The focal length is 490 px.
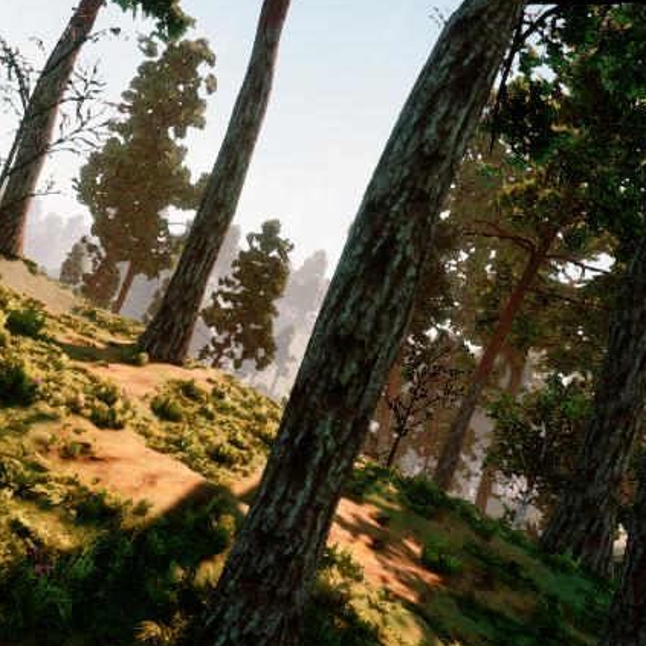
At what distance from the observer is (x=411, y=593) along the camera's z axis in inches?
282

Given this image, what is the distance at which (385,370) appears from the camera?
3.44 metres

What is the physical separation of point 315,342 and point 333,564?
3.36m

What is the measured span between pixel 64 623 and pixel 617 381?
13.7 m

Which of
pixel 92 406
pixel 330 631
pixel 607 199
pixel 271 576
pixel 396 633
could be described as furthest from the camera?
pixel 607 199

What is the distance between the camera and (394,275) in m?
3.40

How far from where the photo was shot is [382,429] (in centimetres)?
6034

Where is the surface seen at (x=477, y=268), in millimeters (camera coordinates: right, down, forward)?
(18202, -6522, 61831)

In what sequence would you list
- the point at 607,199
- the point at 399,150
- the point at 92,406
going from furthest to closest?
the point at 607,199, the point at 92,406, the point at 399,150

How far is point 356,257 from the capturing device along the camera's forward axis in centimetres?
349

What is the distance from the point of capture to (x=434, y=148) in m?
3.51

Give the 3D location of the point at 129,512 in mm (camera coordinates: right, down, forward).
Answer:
(-1970, 1919, 4695)

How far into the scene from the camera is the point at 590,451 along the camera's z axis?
43.8 feet

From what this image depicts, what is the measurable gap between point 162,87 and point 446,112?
57.9 m

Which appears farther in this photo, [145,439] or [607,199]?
[607,199]

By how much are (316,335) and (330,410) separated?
21.1 inches

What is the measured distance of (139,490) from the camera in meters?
5.09

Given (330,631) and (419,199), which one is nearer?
(419,199)

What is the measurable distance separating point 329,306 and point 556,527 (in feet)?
41.9

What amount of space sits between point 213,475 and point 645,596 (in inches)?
226

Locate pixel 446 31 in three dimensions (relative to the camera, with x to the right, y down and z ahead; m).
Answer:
(0.86, -2.10, 3.70)

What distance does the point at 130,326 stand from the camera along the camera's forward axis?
1626 cm

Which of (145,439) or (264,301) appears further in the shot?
(264,301)
